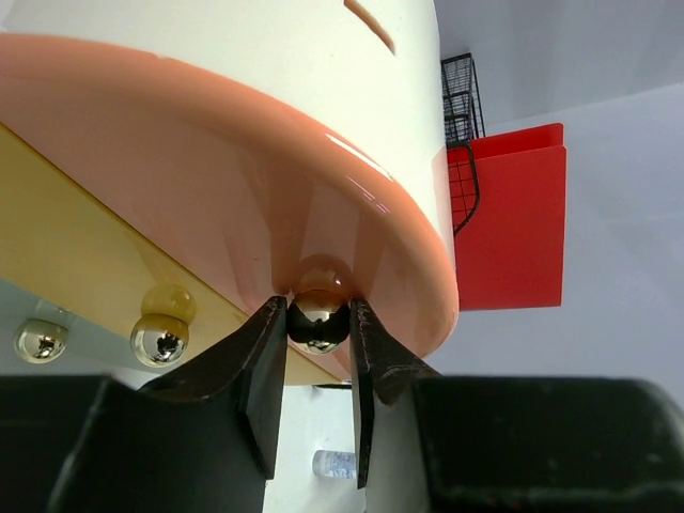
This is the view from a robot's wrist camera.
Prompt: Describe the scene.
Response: A dark two-fingered gripper is closing around a shiny metal ball knob on furniture with pink, yellow and pale blue-grey fronts. Two more shiny knobs are to the left, and a red object and a black wire basket are to the right. A clear bottle lies on a white surface near the bottom.

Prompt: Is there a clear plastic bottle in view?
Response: Yes, a clear bottle is lying near the bottom of the photo.

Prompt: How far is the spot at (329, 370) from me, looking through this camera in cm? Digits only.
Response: 22.6

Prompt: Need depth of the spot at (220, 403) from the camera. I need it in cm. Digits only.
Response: 6.3

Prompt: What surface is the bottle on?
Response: The bottle is on a plain white surface.

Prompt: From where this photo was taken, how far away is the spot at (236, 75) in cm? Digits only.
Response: 8.8

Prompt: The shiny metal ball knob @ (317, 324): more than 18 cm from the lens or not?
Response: no

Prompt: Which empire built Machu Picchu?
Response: The Inca Empire

